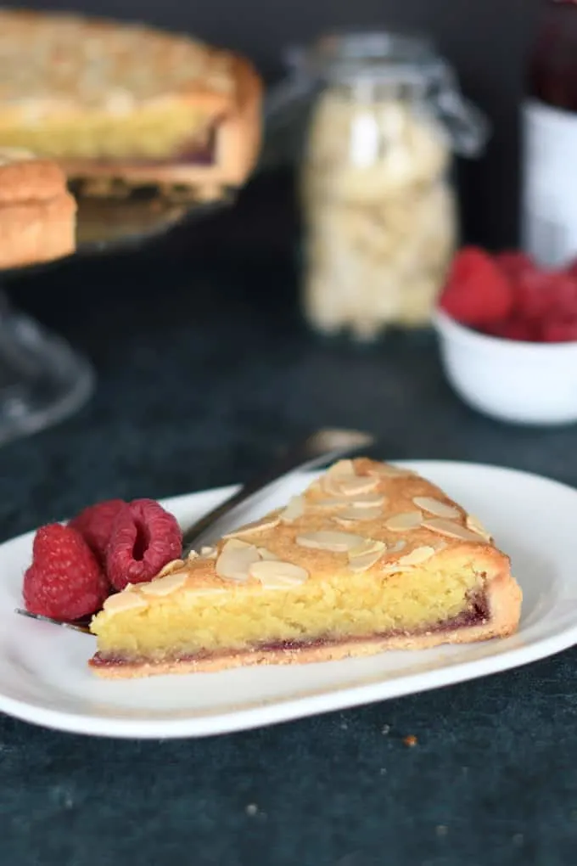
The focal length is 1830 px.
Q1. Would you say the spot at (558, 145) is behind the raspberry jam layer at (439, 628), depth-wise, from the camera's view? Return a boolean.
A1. true

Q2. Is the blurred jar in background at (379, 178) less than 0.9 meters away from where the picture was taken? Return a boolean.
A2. true

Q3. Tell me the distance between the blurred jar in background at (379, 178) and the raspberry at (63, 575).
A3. about 24.3 centimeters

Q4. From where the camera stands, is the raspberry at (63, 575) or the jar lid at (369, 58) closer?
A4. the raspberry

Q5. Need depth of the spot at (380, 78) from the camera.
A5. about 64.8 centimeters

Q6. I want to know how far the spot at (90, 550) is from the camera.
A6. about 47.6 centimeters

